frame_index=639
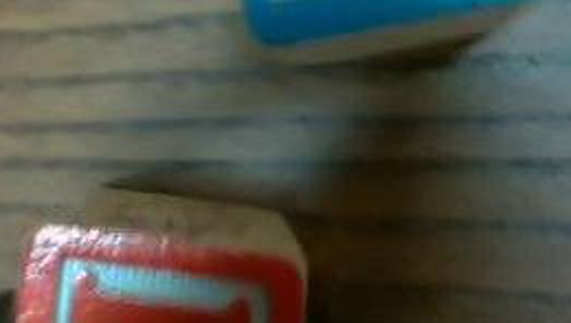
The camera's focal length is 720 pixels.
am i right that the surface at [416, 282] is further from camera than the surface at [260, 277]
Yes.

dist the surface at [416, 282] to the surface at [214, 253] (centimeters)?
3.8 cm.

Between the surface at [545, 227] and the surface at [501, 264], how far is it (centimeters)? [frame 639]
0.7 cm.

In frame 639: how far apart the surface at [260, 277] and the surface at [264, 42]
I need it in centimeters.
2.4 cm.

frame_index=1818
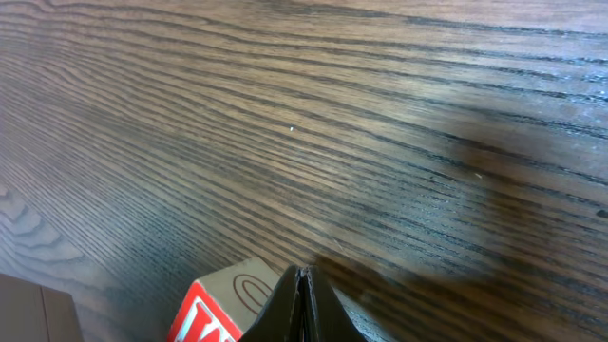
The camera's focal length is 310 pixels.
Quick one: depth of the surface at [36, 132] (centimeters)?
22.6 cm.

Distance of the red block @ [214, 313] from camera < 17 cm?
Yes.

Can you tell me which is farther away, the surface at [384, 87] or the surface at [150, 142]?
The surface at [150, 142].

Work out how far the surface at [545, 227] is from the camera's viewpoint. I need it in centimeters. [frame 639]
10.1 cm.

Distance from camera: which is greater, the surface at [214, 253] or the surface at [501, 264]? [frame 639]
The surface at [501, 264].

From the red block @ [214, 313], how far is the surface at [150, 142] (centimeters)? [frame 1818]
10.0 cm.

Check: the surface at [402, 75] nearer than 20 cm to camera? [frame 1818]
Yes.

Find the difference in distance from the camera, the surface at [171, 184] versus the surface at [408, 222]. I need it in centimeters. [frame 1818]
5.6 cm.

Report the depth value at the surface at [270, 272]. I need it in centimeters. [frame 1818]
11.2 cm.

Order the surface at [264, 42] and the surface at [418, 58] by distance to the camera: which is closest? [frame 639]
The surface at [264, 42].

